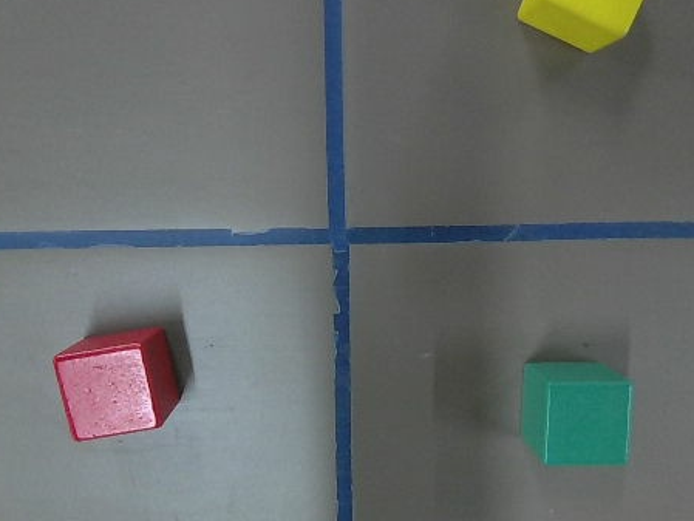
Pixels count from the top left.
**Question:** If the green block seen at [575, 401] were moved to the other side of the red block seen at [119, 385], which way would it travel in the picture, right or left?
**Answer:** left

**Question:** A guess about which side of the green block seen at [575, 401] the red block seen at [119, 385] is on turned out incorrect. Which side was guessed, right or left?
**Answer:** right

